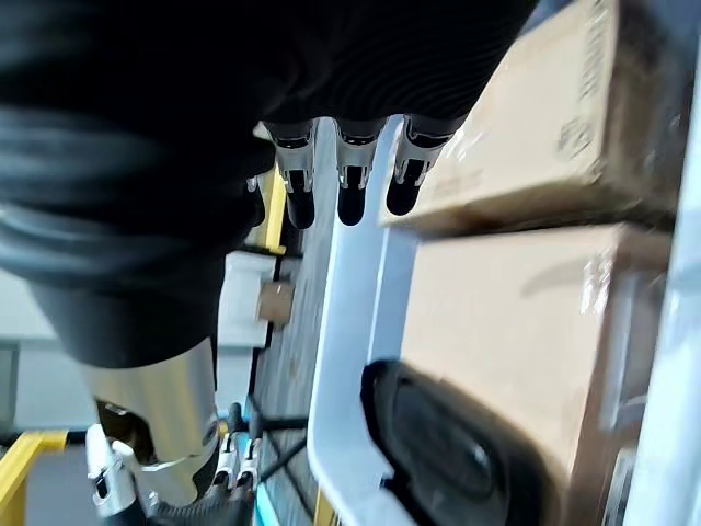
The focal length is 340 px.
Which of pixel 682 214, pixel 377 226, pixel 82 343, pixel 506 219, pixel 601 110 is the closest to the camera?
pixel 82 343

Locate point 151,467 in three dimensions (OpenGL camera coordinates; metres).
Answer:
(-0.043, -0.045, -0.083)

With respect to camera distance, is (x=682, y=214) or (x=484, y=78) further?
(x=682, y=214)

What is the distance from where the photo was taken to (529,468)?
0.886ft

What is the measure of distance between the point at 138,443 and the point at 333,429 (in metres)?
0.455

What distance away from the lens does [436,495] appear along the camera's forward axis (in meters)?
0.336

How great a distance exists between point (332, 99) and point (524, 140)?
25.0cm

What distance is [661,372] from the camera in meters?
0.161

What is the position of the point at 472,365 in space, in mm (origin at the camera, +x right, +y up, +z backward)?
(138, -85, -345)

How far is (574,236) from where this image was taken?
0.266 metres

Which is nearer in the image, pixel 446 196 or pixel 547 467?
pixel 547 467

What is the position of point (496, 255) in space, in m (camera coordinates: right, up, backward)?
(0.154, 0.023, -0.328)

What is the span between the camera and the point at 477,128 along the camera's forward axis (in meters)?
0.308

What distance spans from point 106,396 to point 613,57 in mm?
326

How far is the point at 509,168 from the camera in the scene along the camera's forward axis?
278 mm

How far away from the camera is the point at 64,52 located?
0.038 metres

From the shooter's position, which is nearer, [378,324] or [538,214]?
[538,214]

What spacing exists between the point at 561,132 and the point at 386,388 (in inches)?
12.18

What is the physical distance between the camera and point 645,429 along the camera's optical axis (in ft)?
0.556

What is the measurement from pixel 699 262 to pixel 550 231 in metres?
0.140

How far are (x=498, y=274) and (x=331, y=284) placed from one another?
222mm

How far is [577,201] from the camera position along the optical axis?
26.5 cm

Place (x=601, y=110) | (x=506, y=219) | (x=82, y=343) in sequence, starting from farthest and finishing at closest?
(x=506, y=219) > (x=601, y=110) > (x=82, y=343)
